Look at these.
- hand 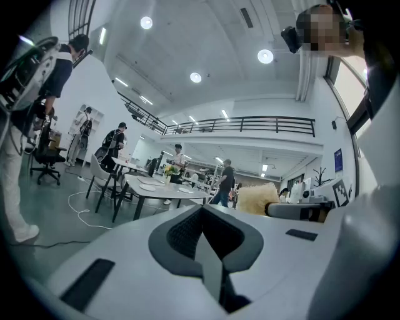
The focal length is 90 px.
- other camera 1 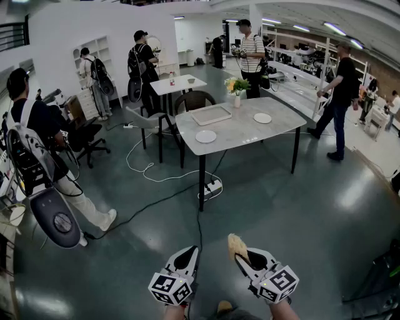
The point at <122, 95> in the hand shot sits 11.5ft from the camera.
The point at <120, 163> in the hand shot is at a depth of 4.8ft.
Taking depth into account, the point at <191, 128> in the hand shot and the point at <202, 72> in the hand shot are 9.2ft apart.
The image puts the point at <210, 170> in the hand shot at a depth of 11.8ft.
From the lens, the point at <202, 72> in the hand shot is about 11.2ft away.
